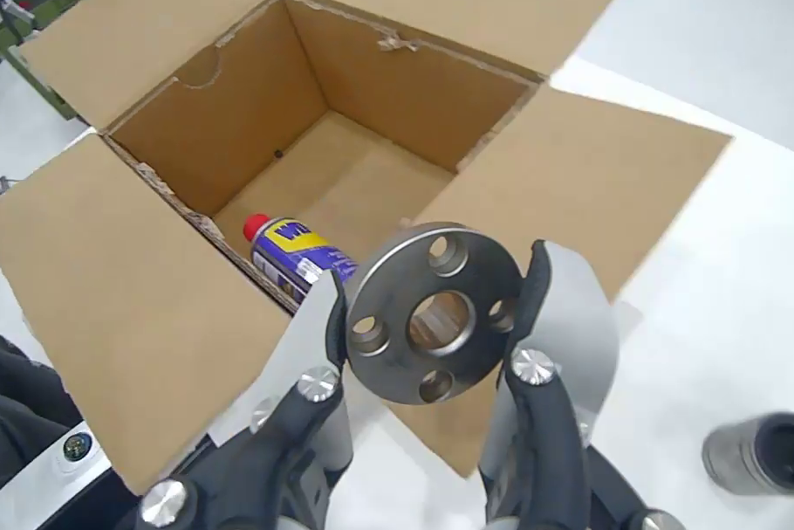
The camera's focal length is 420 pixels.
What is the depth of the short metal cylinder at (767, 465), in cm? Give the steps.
Physical size ≈ 4.7 cm
Edges: (767, 415), (767, 493)
Size in the image = 493 - 415 = 78 px
Depth = focal length × physical size / size in the image = 420 × 4.7 / 78 = 25.3 cm
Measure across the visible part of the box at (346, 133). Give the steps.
Physical size ≈ 45.2 cm
Edges: (4, 274), (582, 37)
Size in the image = √((582 - 4)² + (274 - 37)²) = 625 px
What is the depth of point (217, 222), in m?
0.492
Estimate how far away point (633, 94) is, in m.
0.477
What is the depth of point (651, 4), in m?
1.539
